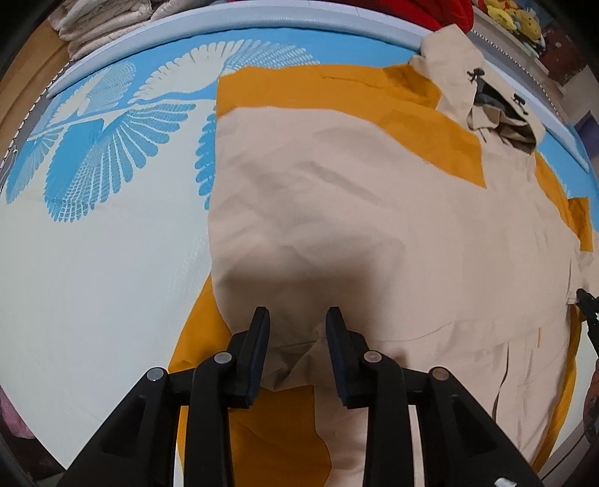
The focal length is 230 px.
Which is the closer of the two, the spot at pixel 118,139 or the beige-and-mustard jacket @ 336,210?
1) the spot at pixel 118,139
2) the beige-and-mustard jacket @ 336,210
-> 2
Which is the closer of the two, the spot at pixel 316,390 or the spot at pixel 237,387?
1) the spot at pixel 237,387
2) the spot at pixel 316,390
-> 1
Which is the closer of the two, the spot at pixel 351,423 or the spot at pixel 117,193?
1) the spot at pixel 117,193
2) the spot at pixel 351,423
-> 2
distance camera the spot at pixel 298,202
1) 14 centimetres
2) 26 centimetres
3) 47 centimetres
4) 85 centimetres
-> 1
